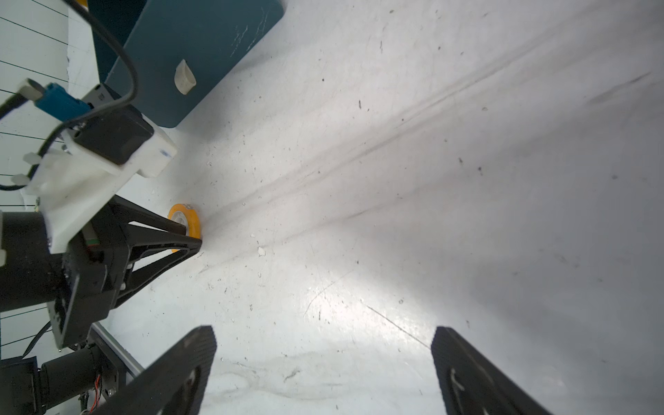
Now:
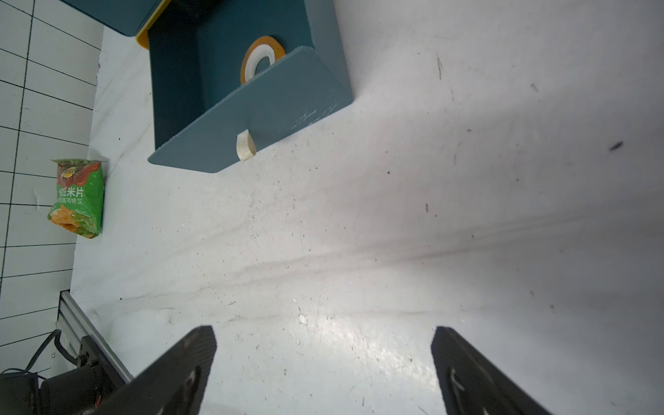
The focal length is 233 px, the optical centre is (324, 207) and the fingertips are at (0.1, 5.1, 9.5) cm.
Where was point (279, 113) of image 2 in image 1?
[210, 37]
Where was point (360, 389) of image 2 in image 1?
[316, 304]
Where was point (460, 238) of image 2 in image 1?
[391, 125]
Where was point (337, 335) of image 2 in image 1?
[291, 258]
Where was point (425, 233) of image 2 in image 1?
[360, 131]
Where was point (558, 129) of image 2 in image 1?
out of view
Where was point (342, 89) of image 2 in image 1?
[270, 2]
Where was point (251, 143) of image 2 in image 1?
[190, 74]
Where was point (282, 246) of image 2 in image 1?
[238, 185]
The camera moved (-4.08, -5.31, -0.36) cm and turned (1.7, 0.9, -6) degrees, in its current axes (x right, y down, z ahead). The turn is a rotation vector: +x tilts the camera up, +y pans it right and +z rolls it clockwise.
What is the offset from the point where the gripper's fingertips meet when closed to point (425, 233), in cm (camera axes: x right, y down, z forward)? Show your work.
Match in image 1: (360, 131)
Lens distortion: small
With the camera's turn undone = (360, 131) rotated by (-1.7, -0.9, 6) degrees = (363, 143)
Disparity in y = 143 − 233 = -90 px
Pixels from centre = 143 − 207 = -64 px
Depth = (focal length × move down − pixels from centre × move ahead) / disparity = (233 × (-5.31) − (-64) × (-0.36)) / (-90) = (-1237.23 − 23.04) / (-90) = -1260.27 / (-90) = 14.0 cm
Right of the camera = (x − centre x) × depth / focal length = (425 − 324) × 14.0 / 233 = 6.1 cm
Down from the camera = (y − centre y) × depth / focal length = (233 − 207) × 14.0 / 233 = 1.6 cm
Offset = (right, down, depth) − fingertips = (6.1, 1.6, 14.0) − (0.1, 5.1, 9.5) = (6.0, -3.5, 4.5) cm
Would closing now pinch that exact spot? no
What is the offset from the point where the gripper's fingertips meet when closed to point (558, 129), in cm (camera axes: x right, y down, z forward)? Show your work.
Match in image 1: out of view, so can't triangulate
Depth by eye ≈ 12.0 cm
Right of the camera ≈ 12.2 cm
Down from the camera ≈ -3.8 cm
Offset = (right, down, depth) − fingertips = (12.2, -3.8, 12.0) − (0.1, 5.1, 9.5) = (12.1, -8.9, 2.5) cm
Would closing now pinch that exact spot? no
